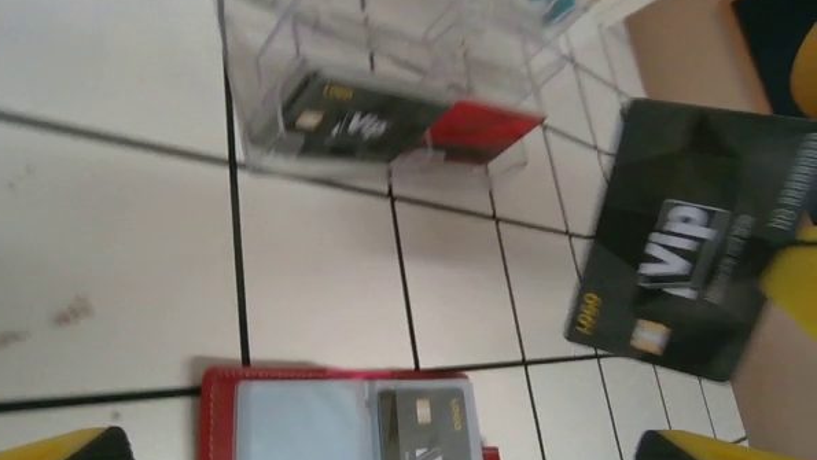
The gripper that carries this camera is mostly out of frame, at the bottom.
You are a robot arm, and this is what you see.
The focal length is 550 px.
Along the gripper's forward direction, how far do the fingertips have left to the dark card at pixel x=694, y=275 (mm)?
approximately 76 mm
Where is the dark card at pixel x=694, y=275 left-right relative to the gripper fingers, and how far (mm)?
95 mm to the right
